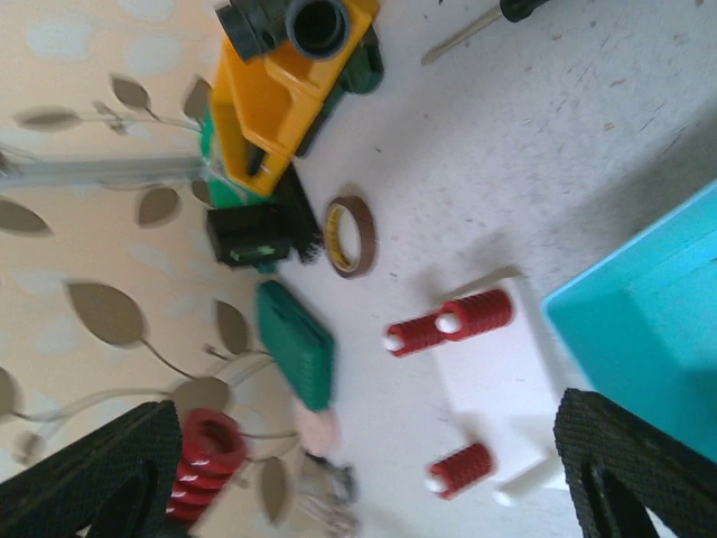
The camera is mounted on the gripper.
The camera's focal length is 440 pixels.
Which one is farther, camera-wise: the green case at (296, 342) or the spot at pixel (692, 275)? green case at (296, 342)
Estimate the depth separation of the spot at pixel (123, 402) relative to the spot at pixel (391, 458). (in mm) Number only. 152
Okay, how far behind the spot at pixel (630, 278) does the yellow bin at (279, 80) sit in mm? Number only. 239
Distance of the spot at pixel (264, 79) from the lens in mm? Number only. 598
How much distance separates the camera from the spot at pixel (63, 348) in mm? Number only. 679
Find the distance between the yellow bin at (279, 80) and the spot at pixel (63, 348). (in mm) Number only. 540
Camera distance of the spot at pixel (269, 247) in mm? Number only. 663
